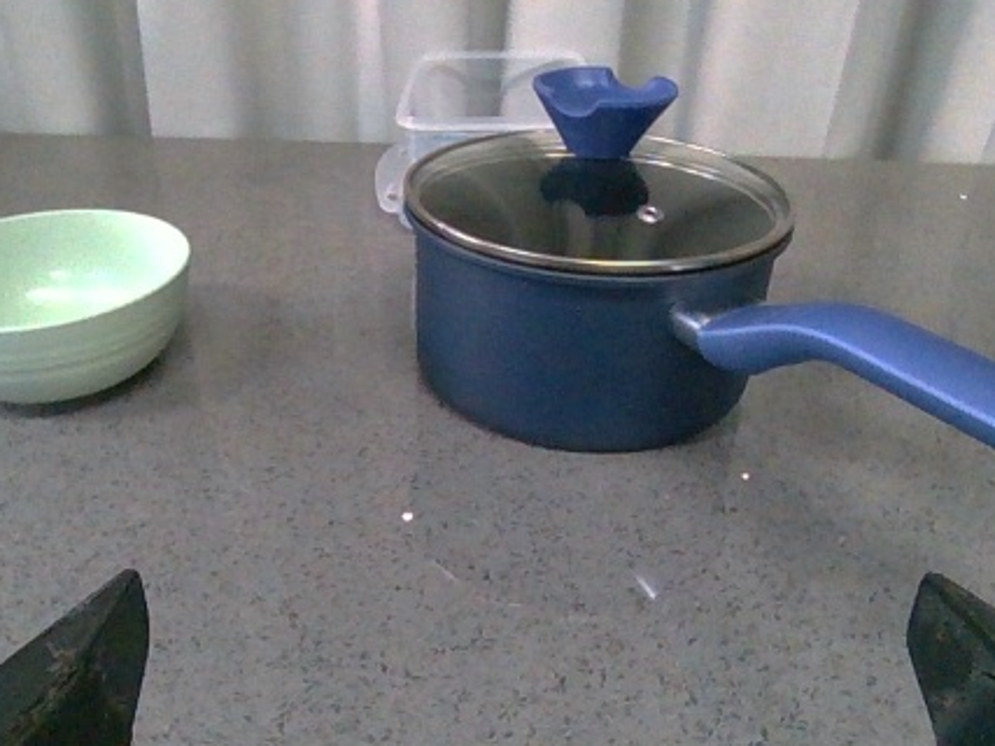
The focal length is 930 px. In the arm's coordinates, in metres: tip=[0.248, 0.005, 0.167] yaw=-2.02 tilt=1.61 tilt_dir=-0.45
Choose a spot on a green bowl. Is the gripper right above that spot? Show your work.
Green bowl: at (17, 306)
Going straight down, the gripper lands: below the picture
Offset right in the picture ≈ -0.222 m
Offset up in the picture ≈ 0.355 m
Picture right, in the arm's axes = (cos(yaw), sin(yaw)) = (cos(-2.02), sin(-2.02)) = (-0.434, -0.901)
Picture up, in the arm's axes = (-sin(yaw), cos(yaw)) = (0.901, -0.434)
Move = offset right × picture right + offset up × picture up = -0.222 × (-0.434, -0.901) + 0.355 × (0.901, -0.434) = (0.416, 0.046) m
Goal = tip + move = (0.248, 0.005) + (0.416, 0.046) = (0.664, 0.051) m
Length of the move = √(0.416² + 0.046²) = 0.419 m
Lined up (within 0.02 m)? 0.419 ≥ 0.02, so no
